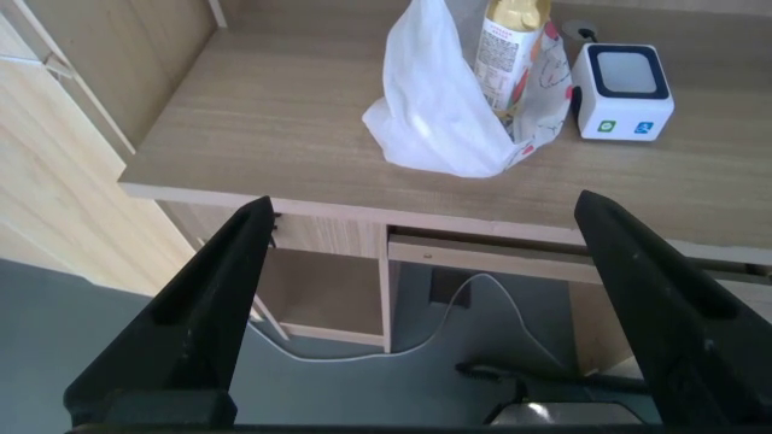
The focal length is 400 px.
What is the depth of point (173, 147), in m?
0.482
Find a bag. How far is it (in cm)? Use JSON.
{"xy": [436, 127], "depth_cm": 40.9}
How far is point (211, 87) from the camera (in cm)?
54.4
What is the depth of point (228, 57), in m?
0.583
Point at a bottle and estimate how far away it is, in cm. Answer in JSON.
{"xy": [497, 68], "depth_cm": 45.7}
